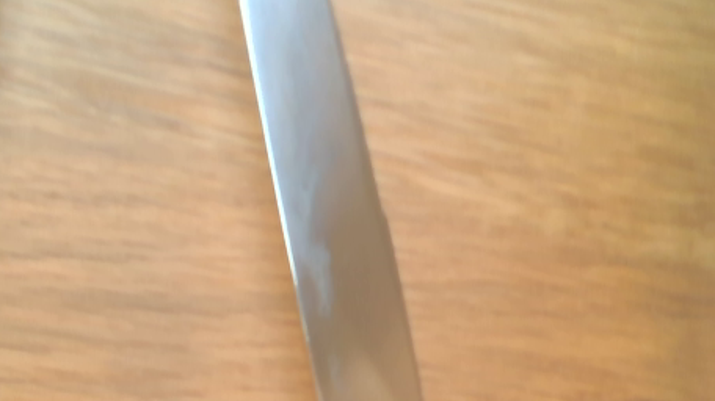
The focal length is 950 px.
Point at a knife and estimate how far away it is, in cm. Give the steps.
Position in the image: (355, 321)
Endpoints: (306, 334), (407, 317)
Apparent size = √((407 − 306)² + (334 − 317)²) = 102 px
True size ≈ 1.7 cm
Depth = focal length × true size / apparent size = 950 × 1.7 / 102 = 15.8 cm
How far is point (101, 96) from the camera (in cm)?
15.4
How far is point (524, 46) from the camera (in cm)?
15.7
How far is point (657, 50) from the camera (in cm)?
15.8
